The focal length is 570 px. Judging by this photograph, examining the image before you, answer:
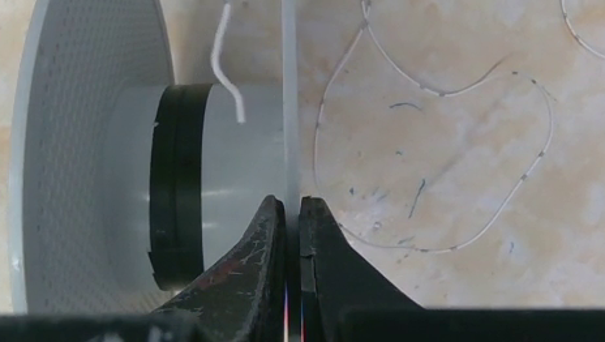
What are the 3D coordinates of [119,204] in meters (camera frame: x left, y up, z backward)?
(0.058, -0.010, -0.180)

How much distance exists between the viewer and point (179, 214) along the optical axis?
18.6 centimetres

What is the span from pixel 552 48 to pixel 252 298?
0.30 meters

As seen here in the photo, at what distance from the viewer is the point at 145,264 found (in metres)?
0.19

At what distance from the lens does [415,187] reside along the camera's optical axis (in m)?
0.34

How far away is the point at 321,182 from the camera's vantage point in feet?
1.09

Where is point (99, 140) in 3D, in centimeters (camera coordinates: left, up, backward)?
(6.3, 1.0, -17.5)

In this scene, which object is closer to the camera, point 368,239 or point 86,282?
point 86,282

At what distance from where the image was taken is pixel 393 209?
0.34 m

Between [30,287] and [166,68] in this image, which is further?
[166,68]

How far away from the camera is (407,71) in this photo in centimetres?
32.4

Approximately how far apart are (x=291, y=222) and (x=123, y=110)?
9.0 cm

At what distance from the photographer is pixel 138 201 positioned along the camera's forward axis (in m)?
0.18

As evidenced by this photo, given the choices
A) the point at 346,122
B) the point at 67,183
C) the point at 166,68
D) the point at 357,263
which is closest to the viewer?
the point at 357,263

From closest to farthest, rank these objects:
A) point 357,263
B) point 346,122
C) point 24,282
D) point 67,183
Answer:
point 357,263 < point 24,282 < point 67,183 < point 346,122

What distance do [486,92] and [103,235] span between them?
237 millimetres

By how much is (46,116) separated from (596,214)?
0.32 metres

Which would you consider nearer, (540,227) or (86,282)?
(86,282)

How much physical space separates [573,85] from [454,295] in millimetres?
145

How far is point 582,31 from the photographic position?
0.32m

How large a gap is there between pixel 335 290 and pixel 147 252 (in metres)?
0.12

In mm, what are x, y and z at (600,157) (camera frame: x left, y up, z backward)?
(-181, 8, -336)

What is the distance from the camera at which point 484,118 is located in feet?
1.08
